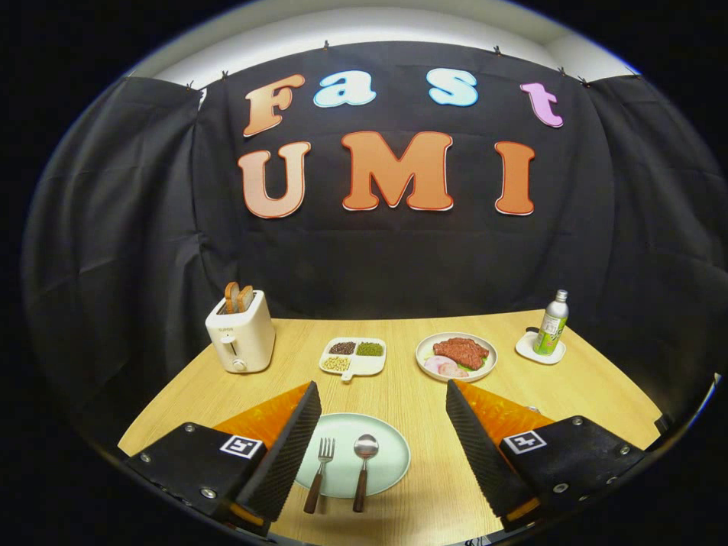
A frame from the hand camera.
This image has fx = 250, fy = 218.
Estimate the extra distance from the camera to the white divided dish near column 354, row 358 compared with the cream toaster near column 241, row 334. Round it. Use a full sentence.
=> From the viewpoint, the white divided dish near column 354, row 358 is farther than the cream toaster near column 241, row 334 by approximately 9 centimetres.
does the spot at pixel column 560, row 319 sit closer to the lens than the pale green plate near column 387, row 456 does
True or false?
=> false
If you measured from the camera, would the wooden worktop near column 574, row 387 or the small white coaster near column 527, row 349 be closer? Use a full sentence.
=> In the depth comparison of the wooden worktop near column 574, row 387 and the small white coaster near column 527, row 349, the closer one is the wooden worktop.
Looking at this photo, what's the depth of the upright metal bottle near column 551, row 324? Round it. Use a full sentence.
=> The distance between the lens and the upright metal bottle near column 551, row 324 is 46 centimetres.
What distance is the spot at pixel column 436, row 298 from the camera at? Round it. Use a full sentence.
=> The estimated depth of the spot at pixel column 436, row 298 from the camera is 87 centimetres.
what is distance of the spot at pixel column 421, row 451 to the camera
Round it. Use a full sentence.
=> From the viewpoint of this photo, the spot at pixel column 421, row 451 is 29 centimetres away.
